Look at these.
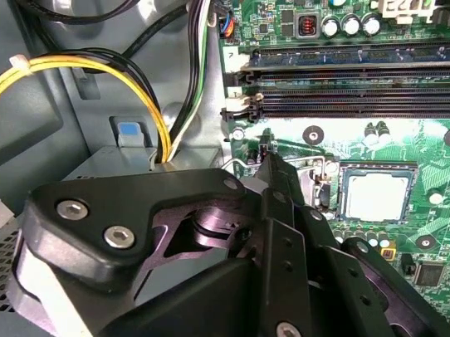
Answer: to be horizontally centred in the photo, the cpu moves left.
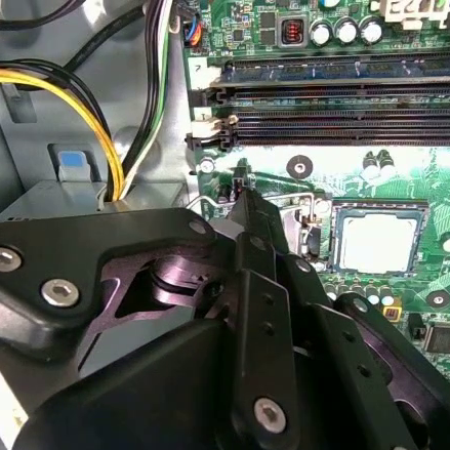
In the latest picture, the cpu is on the right.
